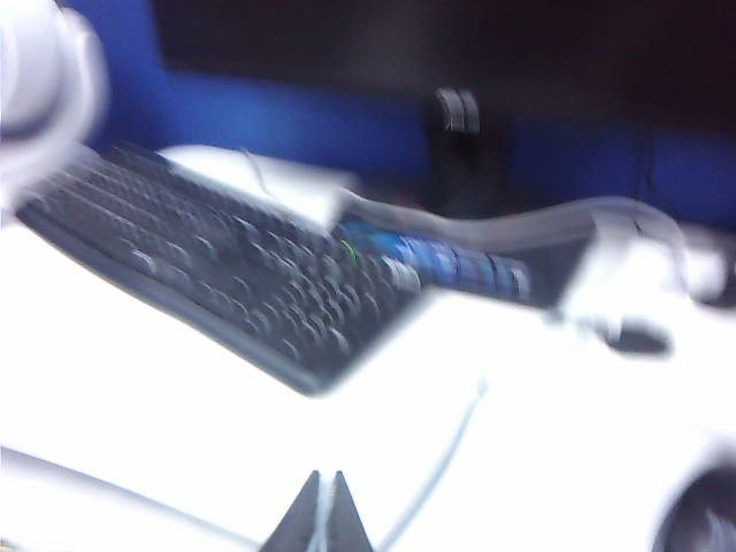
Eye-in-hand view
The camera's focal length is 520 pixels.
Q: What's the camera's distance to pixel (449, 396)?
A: 342 millimeters
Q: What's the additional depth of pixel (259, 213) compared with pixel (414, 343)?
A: 91 millimeters
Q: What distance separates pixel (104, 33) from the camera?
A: 642 millimeters
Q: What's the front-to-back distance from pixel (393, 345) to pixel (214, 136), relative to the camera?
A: 289 millimeters
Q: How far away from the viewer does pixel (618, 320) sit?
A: 356 millimeters
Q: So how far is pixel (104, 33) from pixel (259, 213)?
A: 367 millimeters
